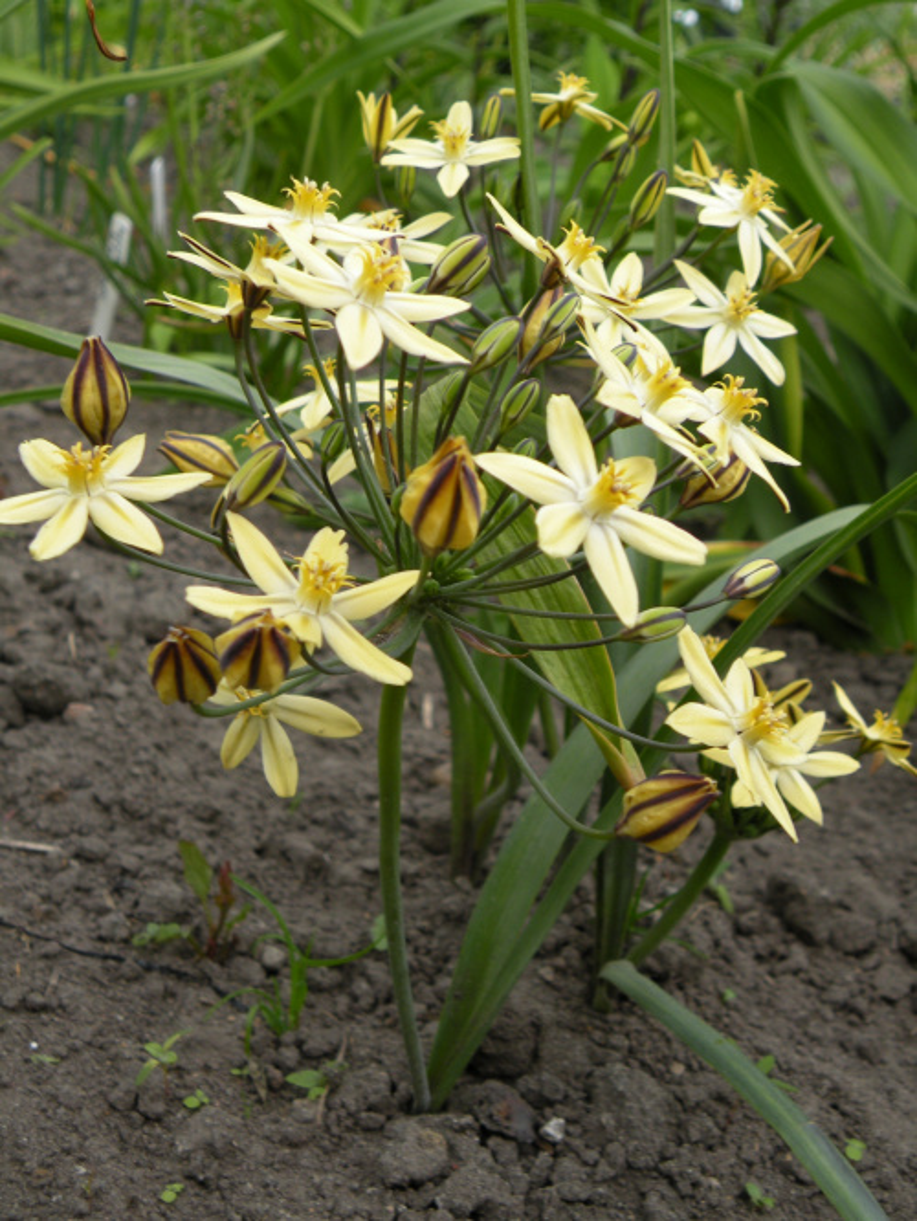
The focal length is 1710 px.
Jaw opening for the small weed seedling near [298, 967]? I need it in centimeters. A rough figure will do.
Answer:
Roughly 3 cm.
What is the longest measurement of the brown-striped flower bud near [444, 499]? I need it in centimeters. A rough figure will do.
Answer:
Roughly 2 cm.
What's the physical length of the cream-colored flower near [310, 596]? I need it in centimeters. A rough figure will do.
Answer:
Roughly 4 cm.
From the camera's point of view, which is nearer: the small weed seedling near [298, 967] or the brown-striped flower bud near [444, 499]?
Answer:
The brown-striped flower bud.
What's the distance to the flower petal near [613, 571] from the camera position? I need it in centimeters. A rough figure will do.
Answer:
Roughly 33 cm.
